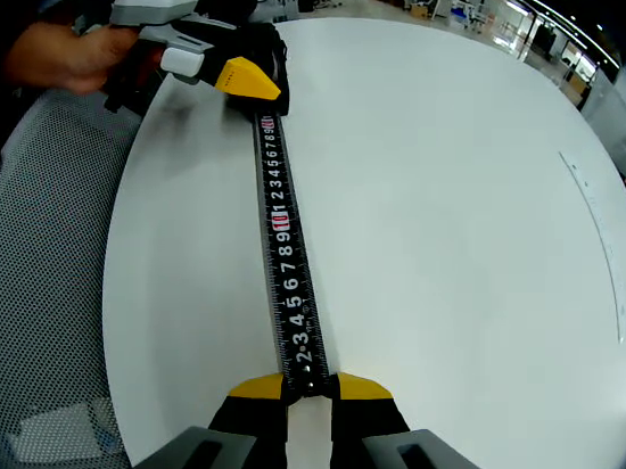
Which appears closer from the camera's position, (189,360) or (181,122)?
(189,360)

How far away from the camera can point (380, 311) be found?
0.134 m

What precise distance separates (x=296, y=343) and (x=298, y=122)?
179 millimetres

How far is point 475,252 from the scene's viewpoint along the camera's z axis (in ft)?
0.480

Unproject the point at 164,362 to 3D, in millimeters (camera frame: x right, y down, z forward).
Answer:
(-101, 84, 123)

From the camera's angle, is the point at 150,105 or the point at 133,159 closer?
the point at 133,159

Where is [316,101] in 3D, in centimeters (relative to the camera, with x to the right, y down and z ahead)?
(0.4, -13.1, 21.2)

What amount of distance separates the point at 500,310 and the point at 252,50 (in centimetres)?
28.1

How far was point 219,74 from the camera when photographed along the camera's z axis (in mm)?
147

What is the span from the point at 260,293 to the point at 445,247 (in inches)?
5.01

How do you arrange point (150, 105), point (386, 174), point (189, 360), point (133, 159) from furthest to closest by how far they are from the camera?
1. point (150, 105)
2. point (133, 159)
3. point (386, 174)
4. point (189, 360)

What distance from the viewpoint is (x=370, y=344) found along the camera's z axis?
0.415 ft

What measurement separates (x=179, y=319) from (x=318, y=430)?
113mm

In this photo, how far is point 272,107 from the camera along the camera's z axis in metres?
0.192

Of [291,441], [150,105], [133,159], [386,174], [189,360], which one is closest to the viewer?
[291,441]

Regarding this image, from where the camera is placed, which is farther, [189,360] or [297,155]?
[297,155]

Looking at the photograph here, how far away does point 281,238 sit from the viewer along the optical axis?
0.429 ft

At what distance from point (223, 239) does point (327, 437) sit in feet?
0.474

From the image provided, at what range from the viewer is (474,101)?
0.223m

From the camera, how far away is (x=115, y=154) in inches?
8.35

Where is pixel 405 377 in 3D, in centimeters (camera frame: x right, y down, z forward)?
(5.6, 8.4, 11.7)

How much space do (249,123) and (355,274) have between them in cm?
16.6

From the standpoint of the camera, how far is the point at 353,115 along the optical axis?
0.201 meters
